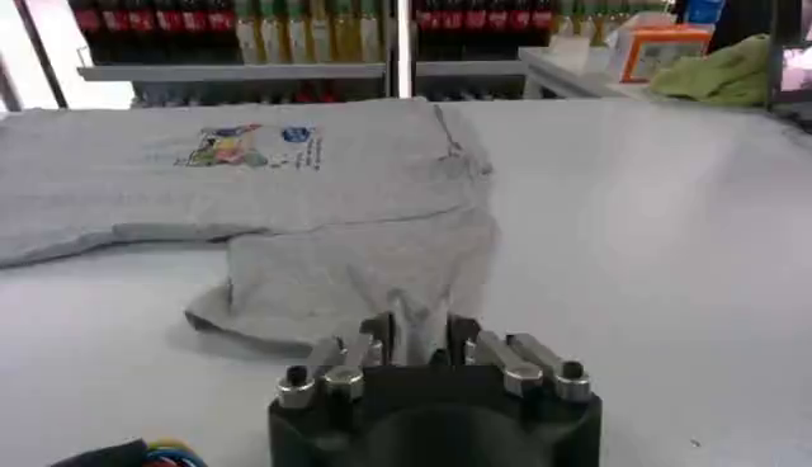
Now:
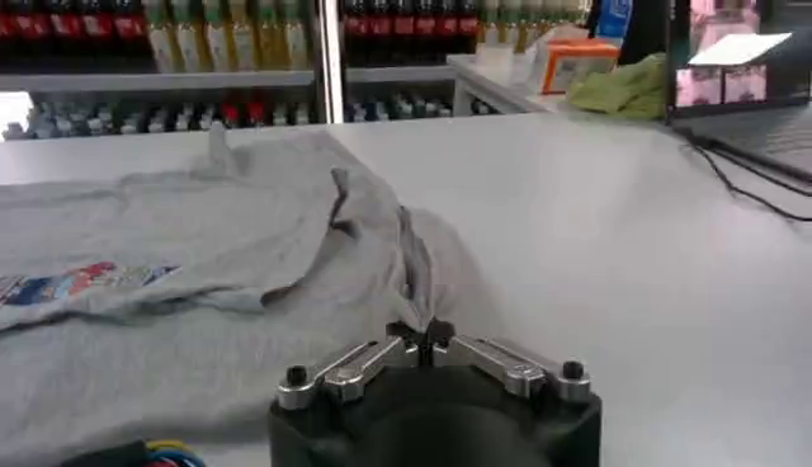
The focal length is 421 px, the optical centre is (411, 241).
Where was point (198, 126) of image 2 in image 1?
hidden
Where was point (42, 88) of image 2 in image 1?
[143, 78]
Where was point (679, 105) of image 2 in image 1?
[785, 89]
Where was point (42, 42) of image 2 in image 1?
[148, 36]
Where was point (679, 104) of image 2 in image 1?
[785, 88]
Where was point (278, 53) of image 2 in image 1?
[352, 47]
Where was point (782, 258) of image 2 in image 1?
out of view
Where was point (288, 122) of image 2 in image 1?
hidden
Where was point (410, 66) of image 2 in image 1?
[480, 60]
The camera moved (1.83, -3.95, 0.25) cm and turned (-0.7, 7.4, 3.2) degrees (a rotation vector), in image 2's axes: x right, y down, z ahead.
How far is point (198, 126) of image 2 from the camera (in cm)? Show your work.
Match in image 1: hidden, so can't triangulate
Depth by eye: about 130.0 cm
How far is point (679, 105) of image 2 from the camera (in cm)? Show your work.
Match in image 1: (785, 89)
Lens distortion: small
Corrected for the turn = (785, 89) rotated by (0.7, -7.4, -3.2) degrees = (691, 81)
Parallax in y = 81 - 105 = -24 px
Pixels from centre = 81 - 241 = -160 px
Depth = (focal length * move down - pixels from centre * move ahead) / parallax = (421 * (-3.95) - (-160) * 0.25) / (-24) = (-1662.95 - (-40)) / (-24) = -1622.95 / (-24) = 67.6 cm
